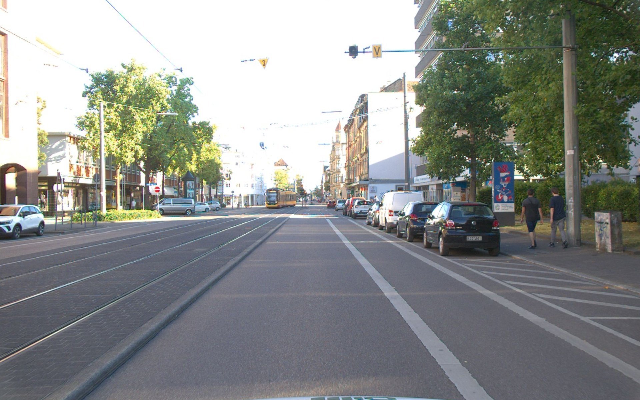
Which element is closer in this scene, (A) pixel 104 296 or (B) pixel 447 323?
(B) pixel 447 323

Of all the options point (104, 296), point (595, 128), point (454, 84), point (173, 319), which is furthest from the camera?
point (454, 84)

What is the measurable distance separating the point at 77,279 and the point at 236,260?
3.88 m

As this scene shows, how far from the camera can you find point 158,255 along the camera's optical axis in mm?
15604

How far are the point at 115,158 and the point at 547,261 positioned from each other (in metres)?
49.9

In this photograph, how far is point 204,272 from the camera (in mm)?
11548

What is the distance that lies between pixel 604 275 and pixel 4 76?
30951 millimetres

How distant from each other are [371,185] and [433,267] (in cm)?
6283

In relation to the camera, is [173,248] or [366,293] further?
[173,248]

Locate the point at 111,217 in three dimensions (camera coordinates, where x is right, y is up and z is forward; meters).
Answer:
(-19.31, -1.79, 48.52)

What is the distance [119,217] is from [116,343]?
151ft

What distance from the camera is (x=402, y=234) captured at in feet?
74.4

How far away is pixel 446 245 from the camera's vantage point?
1493 cm

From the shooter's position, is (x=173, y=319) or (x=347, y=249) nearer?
(x=173, y=319)

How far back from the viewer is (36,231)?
91.2 feet

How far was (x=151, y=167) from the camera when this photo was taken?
66581mm

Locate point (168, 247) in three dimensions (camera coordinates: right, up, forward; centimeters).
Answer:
(-527, -162, 1807)

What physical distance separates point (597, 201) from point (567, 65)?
12163mm

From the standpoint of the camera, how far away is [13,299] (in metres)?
8.94

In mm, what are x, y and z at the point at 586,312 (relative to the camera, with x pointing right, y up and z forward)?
(3739, -1579, 7710)

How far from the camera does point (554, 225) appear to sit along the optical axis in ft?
53.8

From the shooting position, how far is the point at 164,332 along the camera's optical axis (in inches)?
253

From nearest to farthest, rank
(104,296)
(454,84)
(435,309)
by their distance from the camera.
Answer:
(435,309) < (104,296) < (454,84)
